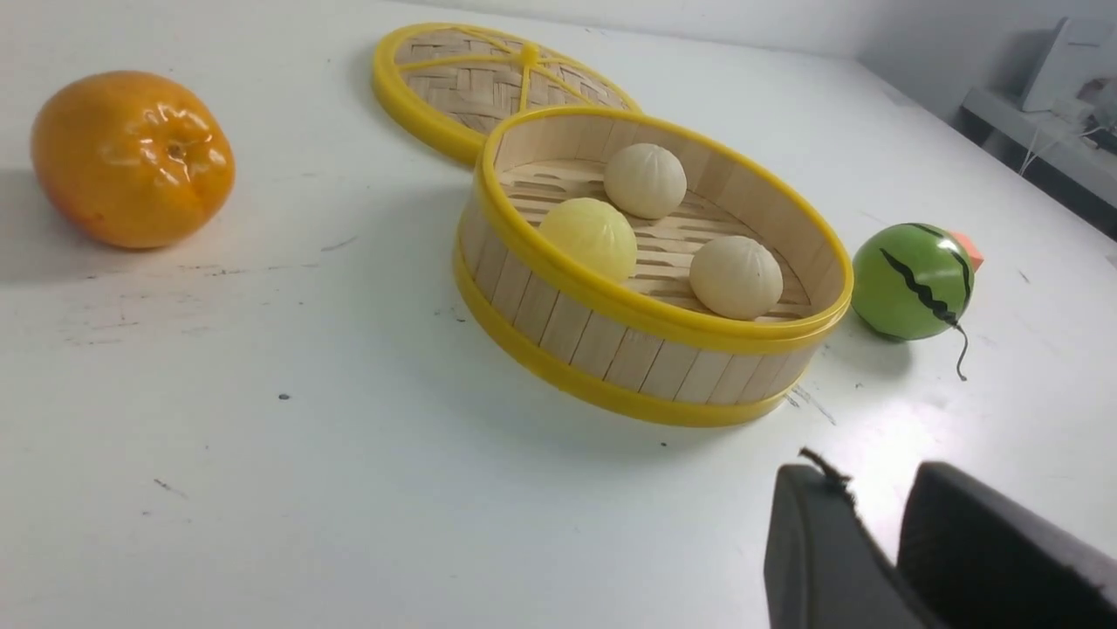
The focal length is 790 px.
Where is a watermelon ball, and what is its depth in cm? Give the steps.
Pixel: (913, 265)
Opposite edges: (911, 339), (914, 224)
Size in pixels = sqrt((914 - 911)^2 + (339 - 224)^2) = 115 px
Real size: about 7.3 cm
Distance from the camera = focal length * real size / size in pixels = 790 * 7.3 / 115 = 50.1 cm
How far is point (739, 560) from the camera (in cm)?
34.4
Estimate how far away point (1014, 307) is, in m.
0.646
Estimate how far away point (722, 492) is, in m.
0.373
